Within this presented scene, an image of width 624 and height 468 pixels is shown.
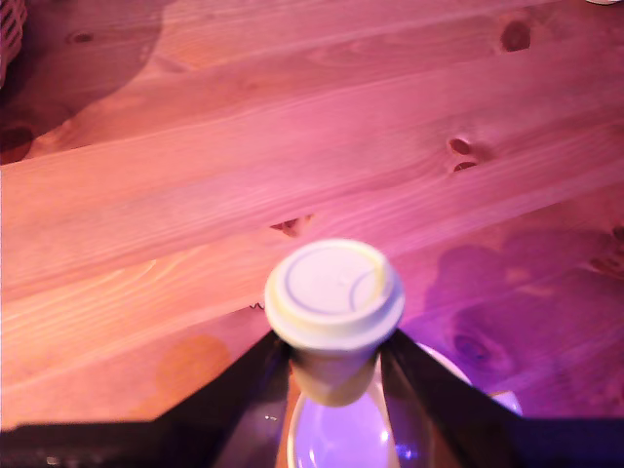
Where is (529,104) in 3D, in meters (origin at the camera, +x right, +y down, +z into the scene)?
(0.174, -0.103, 0.354)

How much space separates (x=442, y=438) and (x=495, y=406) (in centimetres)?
1.3

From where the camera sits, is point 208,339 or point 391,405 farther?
point 208,339

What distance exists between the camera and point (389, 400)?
11.5 centimetres

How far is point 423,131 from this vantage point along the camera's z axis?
0.331 m

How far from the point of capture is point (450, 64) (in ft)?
1.193

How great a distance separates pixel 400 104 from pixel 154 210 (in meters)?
0.196

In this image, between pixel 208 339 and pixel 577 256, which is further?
pixel 577 256

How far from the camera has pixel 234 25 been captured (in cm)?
35.5

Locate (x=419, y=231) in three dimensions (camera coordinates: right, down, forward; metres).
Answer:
(0.073, -0.002, 0.295)

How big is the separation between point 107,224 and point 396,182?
0.190m

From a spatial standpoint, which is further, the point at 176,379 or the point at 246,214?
the point at 246,214

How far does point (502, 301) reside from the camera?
0.281m

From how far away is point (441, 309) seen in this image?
274 mm

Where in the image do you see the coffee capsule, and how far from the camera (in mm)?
(334, 312), 97 mm

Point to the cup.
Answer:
(342,439)

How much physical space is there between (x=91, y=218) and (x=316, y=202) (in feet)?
0.463

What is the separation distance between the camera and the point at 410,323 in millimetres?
268

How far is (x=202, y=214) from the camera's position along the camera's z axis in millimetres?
283
